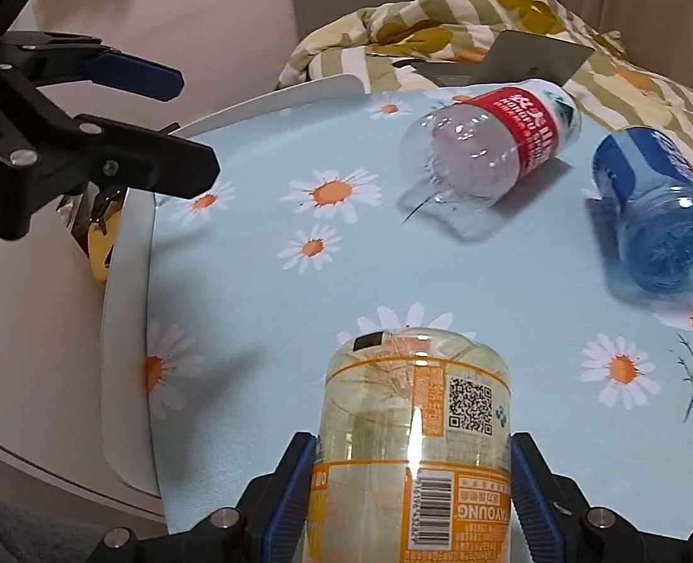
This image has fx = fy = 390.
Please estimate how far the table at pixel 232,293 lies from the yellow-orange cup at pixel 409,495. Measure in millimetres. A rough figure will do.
154 mm

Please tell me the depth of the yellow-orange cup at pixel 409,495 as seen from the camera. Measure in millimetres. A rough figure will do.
75 mm

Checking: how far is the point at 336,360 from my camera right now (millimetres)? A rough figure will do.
110 mm

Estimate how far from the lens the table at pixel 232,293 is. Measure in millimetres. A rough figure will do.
204 mm

